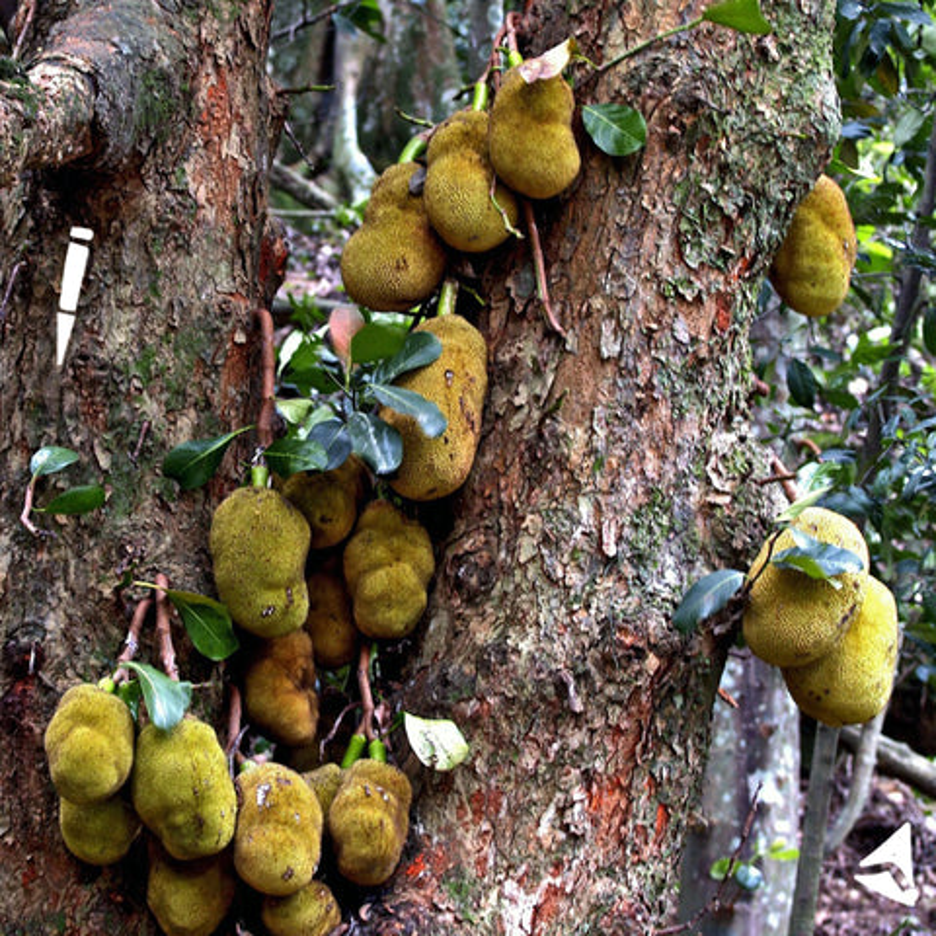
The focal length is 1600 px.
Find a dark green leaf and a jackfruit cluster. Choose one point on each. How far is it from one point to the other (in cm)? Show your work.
Dark green leaf: pixel (197, 461), depth ≈ 264.3 cm
Jackfruit cluster: pixel (823, 626), depth ≈ 267.0 cm
Gap across the image ≈ 107.7 cm
Depth gap = 267.0 - 264.3 = 2.7 cm
Total distance = √(gap across the image² + depth gap²) = √(107.7² + 2.7²) = 107.7 cm
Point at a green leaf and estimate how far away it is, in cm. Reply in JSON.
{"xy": [818, 558], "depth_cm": 259.9}
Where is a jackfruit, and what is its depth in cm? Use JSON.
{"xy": [455, 406], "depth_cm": 273.8}
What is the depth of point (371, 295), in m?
2.952
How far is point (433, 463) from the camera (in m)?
2.712
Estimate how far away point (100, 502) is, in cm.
256.8
